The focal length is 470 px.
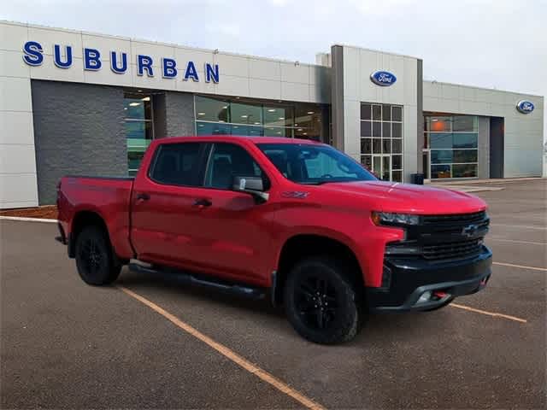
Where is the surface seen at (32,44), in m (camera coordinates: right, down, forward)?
(-10.07, -6.71, 19.70)

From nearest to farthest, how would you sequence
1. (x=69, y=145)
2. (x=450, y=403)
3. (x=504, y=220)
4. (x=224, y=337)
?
1. (x=450, y=403)
2. (x=224, y=337)
3. (x=504, y=220)
4. (x=69, y=145)

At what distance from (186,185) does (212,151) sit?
0.48 meters

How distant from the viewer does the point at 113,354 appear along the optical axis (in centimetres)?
411

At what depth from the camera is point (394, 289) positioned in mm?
3777

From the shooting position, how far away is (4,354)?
4.11 metres

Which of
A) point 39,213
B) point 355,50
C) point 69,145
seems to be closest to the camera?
point 39,213

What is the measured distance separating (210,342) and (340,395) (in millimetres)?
1475

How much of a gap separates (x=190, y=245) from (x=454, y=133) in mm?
40897

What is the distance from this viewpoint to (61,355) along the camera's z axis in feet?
13.4

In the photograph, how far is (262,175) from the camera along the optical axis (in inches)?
183

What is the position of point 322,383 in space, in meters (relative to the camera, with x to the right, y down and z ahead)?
(0.37, 1.33, 3.52)

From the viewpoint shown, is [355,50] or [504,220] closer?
[504,220]

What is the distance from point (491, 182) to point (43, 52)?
3435 centimetres

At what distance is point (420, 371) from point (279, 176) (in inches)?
83.0

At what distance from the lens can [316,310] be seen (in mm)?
4258

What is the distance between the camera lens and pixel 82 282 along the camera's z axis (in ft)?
22.3

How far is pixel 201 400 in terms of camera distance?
10.8 feet

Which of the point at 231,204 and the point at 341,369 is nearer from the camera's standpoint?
the point at 341,369

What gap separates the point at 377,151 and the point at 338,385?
29157 mm

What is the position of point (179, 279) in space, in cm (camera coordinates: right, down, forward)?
(-106, 85, 532)

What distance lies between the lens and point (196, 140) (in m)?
5.46
